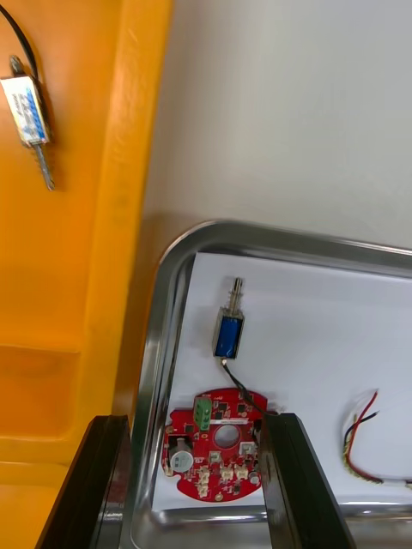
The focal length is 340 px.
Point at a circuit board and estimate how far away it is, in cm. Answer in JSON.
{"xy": [214, 449], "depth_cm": 24.3}
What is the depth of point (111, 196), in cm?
12.7
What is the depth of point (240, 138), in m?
0.19
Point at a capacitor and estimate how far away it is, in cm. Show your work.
Location: (180, 456)
Opposite edges: (169, 455), (191, 455)
Size in pixels = 191 - 169 = 22 px
Physical size ≈ 1.5 cm
Distance = focal length * physical size / size in pixels = 340 * 1.5 / 22 = 23.2 cm
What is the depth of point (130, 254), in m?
0.14
